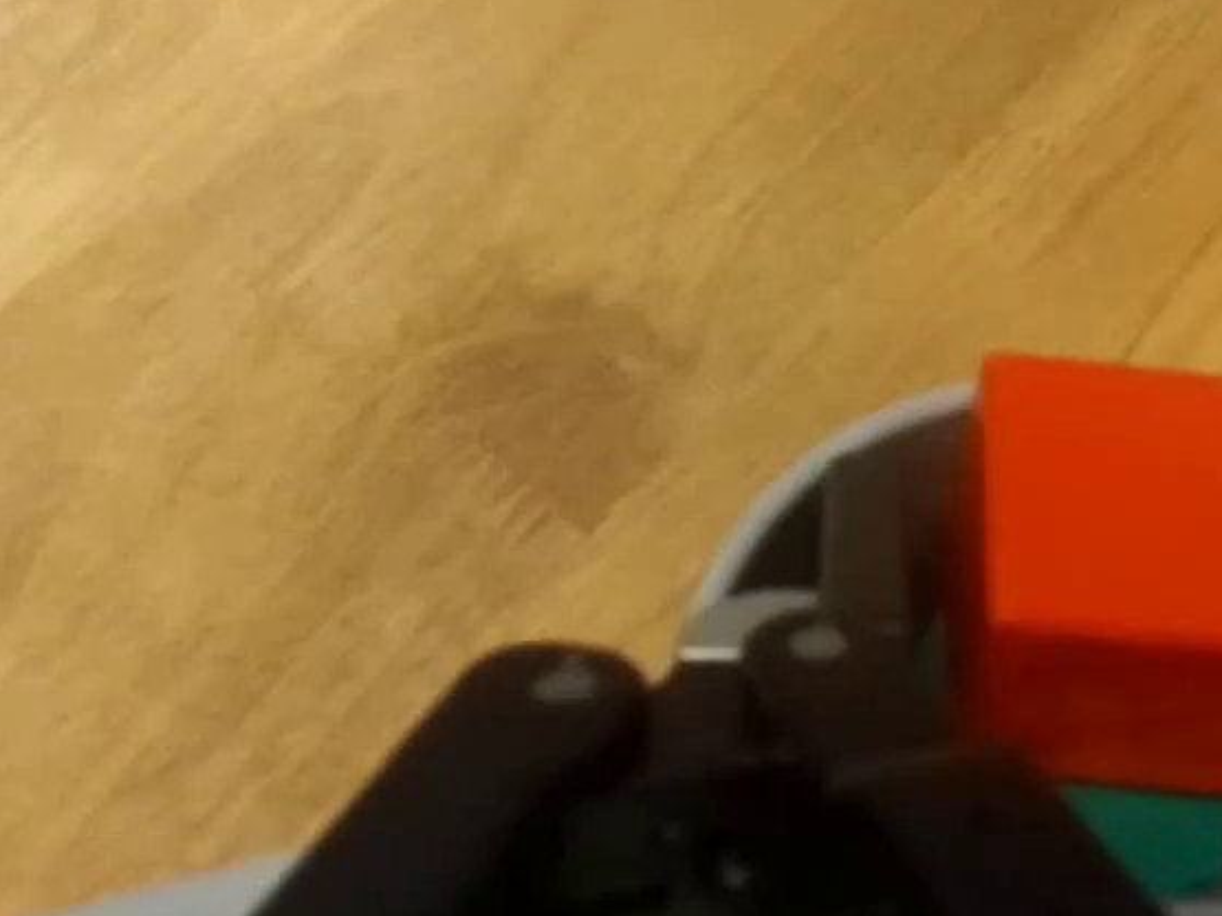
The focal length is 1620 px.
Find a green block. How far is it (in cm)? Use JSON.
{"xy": [1161, 829], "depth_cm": 16.2}
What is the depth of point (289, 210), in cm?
22.4
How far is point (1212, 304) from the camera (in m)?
0.24
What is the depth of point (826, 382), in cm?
22.6
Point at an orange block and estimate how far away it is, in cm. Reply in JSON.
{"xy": [1141, 608], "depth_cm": 15.0}
